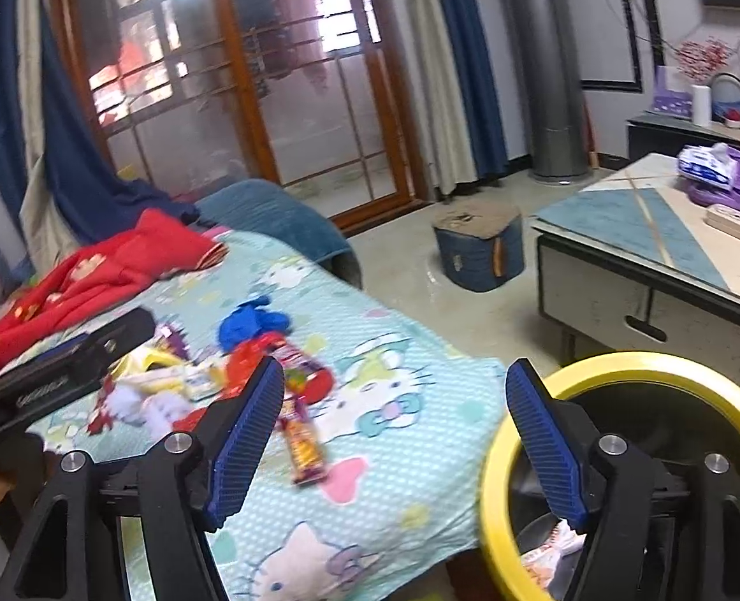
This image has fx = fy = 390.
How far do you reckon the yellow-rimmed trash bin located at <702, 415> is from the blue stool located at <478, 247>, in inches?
roughly 41.5 in
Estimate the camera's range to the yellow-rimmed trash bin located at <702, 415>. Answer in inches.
roughly 10.1 in
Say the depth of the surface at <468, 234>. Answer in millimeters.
roughly 1258 mm
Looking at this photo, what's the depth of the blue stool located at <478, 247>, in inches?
roughly 49.9 in
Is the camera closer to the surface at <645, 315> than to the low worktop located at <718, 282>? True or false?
false
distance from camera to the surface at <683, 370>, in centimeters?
roughly 27.1 cm
